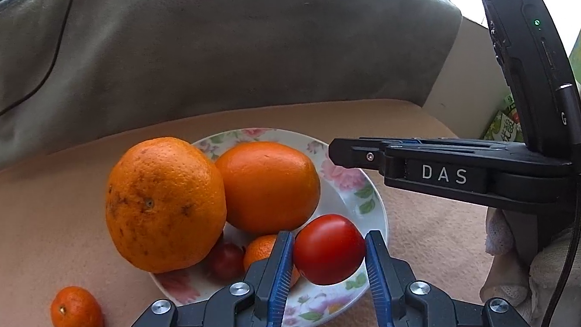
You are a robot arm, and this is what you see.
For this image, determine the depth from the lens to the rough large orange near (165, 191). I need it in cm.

10.4

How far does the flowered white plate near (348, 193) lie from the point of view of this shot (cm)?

21.6

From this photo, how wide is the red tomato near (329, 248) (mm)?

31

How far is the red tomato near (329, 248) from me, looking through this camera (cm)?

10.4

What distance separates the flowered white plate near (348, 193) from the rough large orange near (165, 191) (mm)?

143

